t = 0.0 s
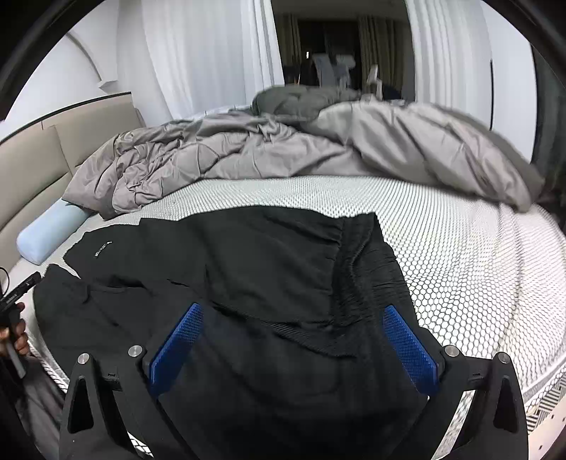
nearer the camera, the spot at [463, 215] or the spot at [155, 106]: spot at [463, 215]
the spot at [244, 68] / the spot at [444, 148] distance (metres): 1.703
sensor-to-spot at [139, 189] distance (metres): 0.664
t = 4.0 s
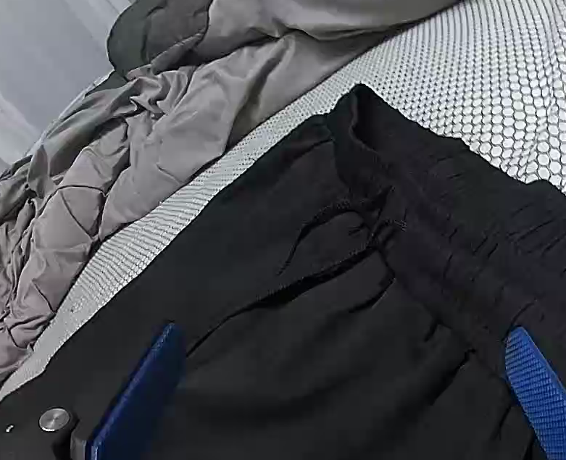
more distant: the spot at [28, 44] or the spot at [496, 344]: spot at [28, 44]
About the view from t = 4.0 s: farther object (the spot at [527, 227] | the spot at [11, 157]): spot at [11, 157]
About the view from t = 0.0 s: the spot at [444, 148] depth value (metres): 0.372
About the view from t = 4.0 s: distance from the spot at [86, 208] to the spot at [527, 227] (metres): 0.781
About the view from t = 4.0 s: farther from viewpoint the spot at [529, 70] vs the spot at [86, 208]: spot at [86, 208]
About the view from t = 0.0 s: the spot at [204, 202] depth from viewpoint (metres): 0.555
